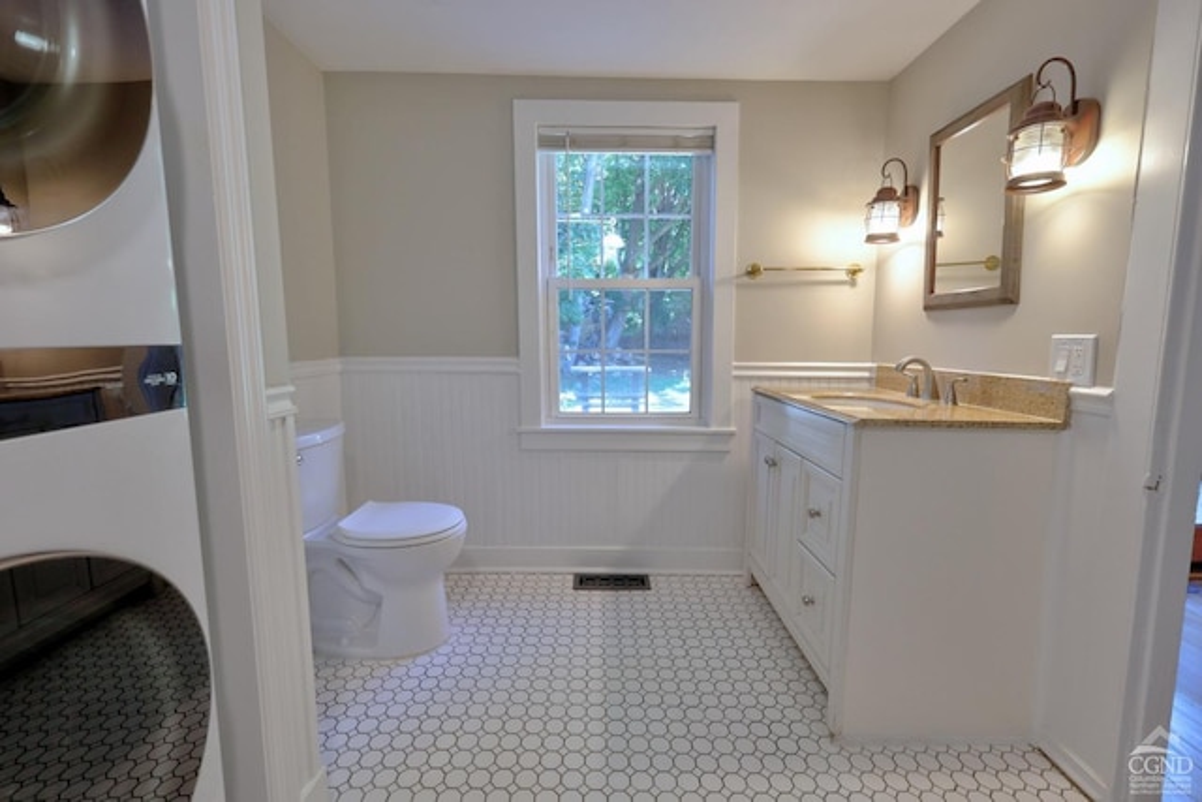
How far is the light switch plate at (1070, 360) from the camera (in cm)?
135.5
